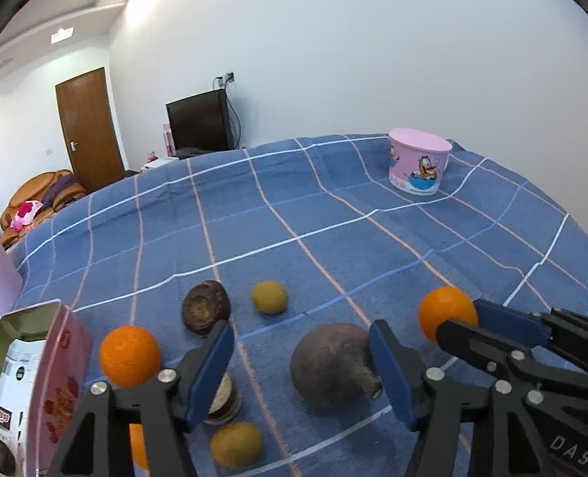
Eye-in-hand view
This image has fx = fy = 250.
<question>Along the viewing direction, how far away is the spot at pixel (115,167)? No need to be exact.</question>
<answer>3265 mm</answer>
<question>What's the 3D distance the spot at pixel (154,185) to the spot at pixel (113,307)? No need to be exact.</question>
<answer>198 mm</answer>
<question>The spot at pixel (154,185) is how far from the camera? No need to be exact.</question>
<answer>324 mm</answer>
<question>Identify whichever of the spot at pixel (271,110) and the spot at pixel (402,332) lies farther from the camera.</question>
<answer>the spot at pixel (271,110)</answer>
